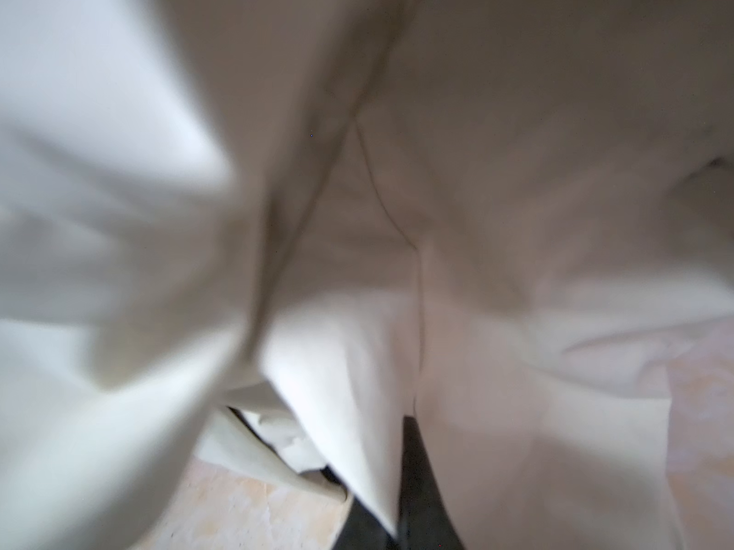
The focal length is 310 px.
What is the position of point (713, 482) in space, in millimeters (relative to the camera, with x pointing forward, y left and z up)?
(155, -191, -107)

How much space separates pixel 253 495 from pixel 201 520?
56 millimetres

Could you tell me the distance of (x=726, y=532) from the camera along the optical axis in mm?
143

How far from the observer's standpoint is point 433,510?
2.42 inches

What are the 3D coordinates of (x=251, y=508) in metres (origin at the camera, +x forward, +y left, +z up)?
(0.292, 0.103, -0.198)

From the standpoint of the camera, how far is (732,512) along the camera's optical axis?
0.146 meters

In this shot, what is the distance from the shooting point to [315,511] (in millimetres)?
261

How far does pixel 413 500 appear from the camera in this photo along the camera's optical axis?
6.5cm

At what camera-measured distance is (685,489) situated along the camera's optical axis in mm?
159

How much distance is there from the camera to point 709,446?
0.163 metres

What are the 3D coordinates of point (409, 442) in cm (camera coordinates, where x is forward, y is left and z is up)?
(8.1, -1.2, -4.1)

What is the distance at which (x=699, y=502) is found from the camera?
154mm

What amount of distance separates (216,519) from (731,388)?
1.343ft

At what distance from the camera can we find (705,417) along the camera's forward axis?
0.552 ft
